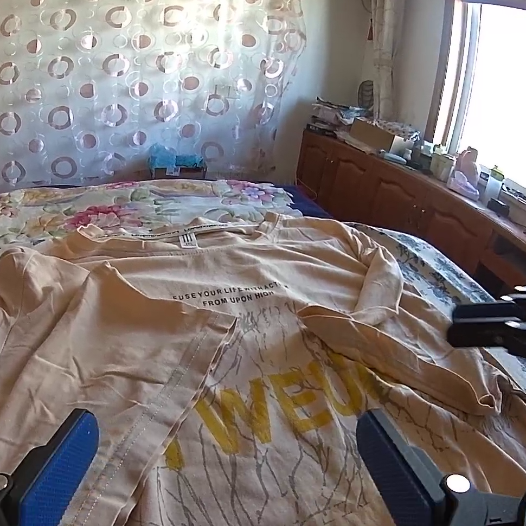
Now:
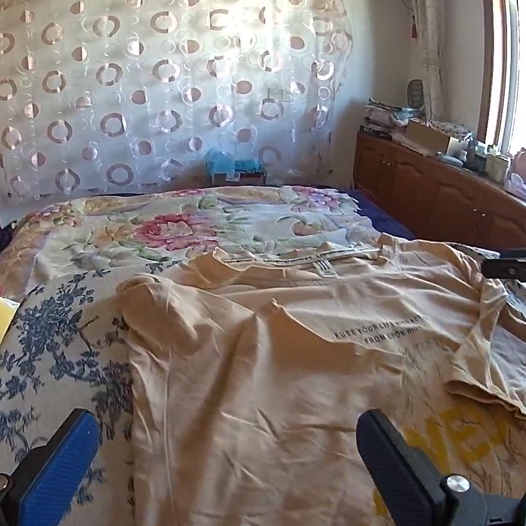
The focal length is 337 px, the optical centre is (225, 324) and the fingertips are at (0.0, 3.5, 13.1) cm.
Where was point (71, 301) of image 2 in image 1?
out of view
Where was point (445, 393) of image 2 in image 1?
[285, 357]
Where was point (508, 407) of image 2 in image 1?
[366, 375]
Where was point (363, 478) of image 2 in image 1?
[154, 427]
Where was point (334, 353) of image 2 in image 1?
[160, 311]
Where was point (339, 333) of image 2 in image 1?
[177, 296]
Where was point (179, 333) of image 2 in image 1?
[28, 294]
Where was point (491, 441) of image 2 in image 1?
[337, 410]
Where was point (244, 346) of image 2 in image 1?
[73, 303]
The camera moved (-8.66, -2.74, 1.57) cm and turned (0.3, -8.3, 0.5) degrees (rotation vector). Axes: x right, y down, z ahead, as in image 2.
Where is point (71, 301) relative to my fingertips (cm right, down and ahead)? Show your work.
Match in image 1: out of view, so can't triangulate
Depth ~ 28.8 cm
Right of the camera ~ -14.2 cm
Down from the camera ~ -2.1 cm
From the fingertips = (right, down, depth) - fingertips = (-14.2, -2.1, 28.8) - (0.0, 3.5, 13.1) = (-14.2, -5.6, 15.7) cm
Between the fingers? no
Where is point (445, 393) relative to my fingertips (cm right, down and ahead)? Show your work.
Match in image 1: (285, 357)
Lens distortion: too large to triangulate
Depth ~ 20.2 cm
Right of the camera ~ 15.9 cm
Down from the camera ~ 5.0 cm
From the fingertips = (right, down, depth) - fingertips = (15.9, 5.0, 20.2) - (0.0, 3.5, 13.1) = (15.9, 1.5, 7.1) cm
Between the fingers? no
